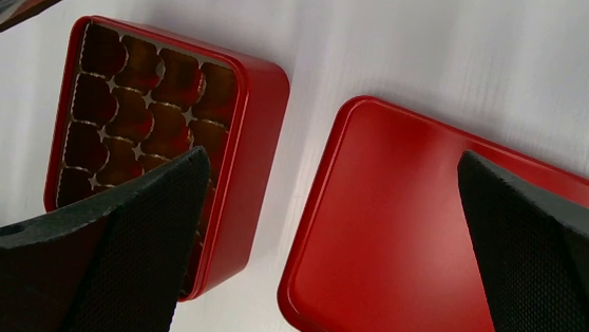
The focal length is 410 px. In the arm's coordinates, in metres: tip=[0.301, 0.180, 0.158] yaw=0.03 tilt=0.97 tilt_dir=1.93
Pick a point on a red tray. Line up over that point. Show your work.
Red tray: at (381, 286)
Spot straight below the gripper: (424, 139)
Offset right in the picture ≈ -0.031 m
Offset up in the picture ≈ -0.106 m
Picture right, in the arm's axes = (cos(yaw), sin(yaw)) = (cos(0.03), sin(0.03)) = (1.000, 0.030)
Picture up, in the arm's axes = (-sin(yaw), cos(yaw)) = (-0.030, 1.000)
Move = offset right * picture right + offset up * picture up = -0.031 * (1.000, 0.030) + (-0.106) * (-0.030, 1.000) = (-0.028, -0.107) m
New position = tip + move = (0.301, 0.180) + (-0.028, -0.107) = (0.273, 0.073) m
Length of the move = sqrt((-0.028)^2 + (-0.107)^2) = 0.111 m
Lined up before the move (within 0.02 m)? 0.111 >= 0.02, so no
